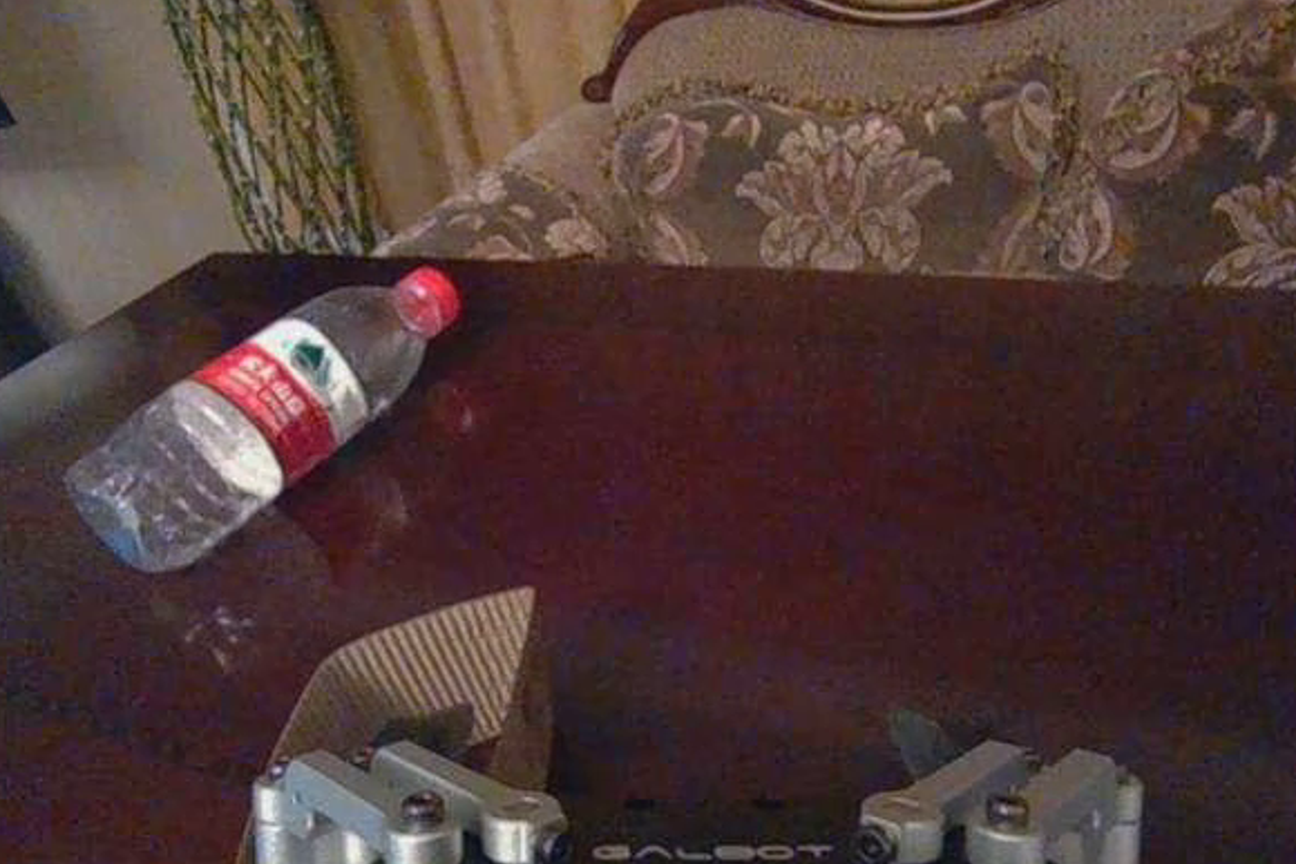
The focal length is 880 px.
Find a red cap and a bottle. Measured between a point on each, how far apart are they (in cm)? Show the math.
Red cap: at (423, 284), depth: about 46.0 cm
Bottle: at (235, 434), depth: about 36.9 cm
Difference in the image plane: about 10.5 cm
Depth difference = 46.0 - 36.9 = 9.1 cm
Distance = sqrt(difference in the image plane^2 + depth difference^2) = sqrt(10.5^2 + 9.1^2) = 13.9 cm
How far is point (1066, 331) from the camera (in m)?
0.42
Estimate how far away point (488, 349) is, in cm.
49.0
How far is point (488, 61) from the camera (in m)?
2.25
